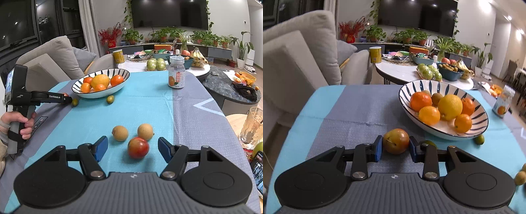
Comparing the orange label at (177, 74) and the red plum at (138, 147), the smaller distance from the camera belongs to the red plum.
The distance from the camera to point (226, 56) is 199.0 centimetres.
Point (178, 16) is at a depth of 185.2 centimetres.
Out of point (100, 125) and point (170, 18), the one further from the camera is point (170, 18).
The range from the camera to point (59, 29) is 138.2 centimetres.
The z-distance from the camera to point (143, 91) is 33.3 centimetres.
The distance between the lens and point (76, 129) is 23.6 centimetres.
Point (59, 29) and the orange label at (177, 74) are 206.5 centimetres apart.
